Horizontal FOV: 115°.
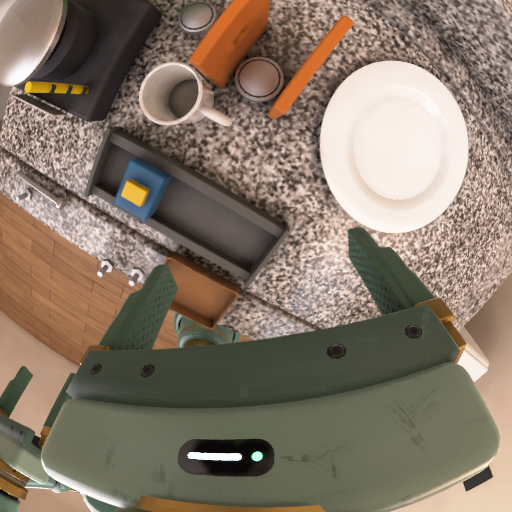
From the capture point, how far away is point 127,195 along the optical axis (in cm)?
29.1

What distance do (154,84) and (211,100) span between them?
74 mm

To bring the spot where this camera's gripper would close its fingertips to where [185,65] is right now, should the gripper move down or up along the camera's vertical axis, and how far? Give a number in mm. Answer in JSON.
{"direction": "up", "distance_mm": 193}

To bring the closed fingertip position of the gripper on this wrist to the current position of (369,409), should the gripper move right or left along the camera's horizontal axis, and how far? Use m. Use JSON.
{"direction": "right", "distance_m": 0.021}

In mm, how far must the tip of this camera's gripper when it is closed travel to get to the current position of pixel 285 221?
223

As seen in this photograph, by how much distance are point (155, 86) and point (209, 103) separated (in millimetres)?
69

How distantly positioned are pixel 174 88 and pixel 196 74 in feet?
0.308

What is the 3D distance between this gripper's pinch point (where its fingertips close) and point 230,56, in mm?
218

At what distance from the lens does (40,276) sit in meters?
1.535

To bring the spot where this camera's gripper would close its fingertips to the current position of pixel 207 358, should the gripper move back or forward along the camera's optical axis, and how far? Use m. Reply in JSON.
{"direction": "back", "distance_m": 0.090}

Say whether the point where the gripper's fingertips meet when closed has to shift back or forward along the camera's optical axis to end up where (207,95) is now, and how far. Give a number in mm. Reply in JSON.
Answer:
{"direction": "forward", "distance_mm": 88}

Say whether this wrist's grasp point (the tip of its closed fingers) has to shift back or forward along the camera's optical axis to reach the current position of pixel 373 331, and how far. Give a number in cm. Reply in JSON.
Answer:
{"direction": "back", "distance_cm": 9.5}

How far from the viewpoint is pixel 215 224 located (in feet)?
1.194

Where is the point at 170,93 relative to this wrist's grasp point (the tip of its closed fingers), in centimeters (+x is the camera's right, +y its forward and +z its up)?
(-11.4, 12.4, 21.7)

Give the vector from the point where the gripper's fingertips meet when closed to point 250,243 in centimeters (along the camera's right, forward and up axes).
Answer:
(-0.9, 22.5, 2.1)

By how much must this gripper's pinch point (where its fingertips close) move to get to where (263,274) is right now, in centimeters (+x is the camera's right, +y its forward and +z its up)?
(1.1, 26.3, -2.7)

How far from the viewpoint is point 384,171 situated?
0.325 metres

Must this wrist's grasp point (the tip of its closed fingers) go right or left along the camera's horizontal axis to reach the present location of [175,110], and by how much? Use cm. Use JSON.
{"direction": "left", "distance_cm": 10.7}

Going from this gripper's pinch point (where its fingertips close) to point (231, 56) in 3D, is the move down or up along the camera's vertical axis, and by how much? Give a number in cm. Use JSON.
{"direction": "up", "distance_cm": 21.2}

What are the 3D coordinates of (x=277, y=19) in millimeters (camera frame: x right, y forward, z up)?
(28, 231, 308)
